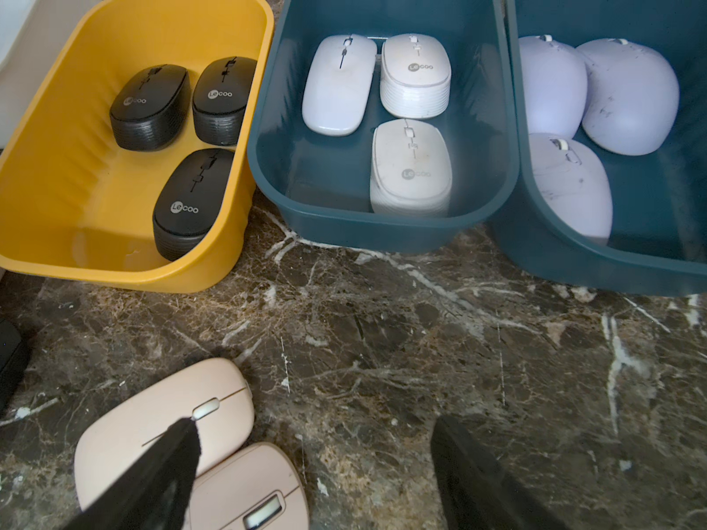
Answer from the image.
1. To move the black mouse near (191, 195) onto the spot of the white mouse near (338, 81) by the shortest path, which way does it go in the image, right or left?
right
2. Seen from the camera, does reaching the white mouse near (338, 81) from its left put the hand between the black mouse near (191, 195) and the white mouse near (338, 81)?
yes
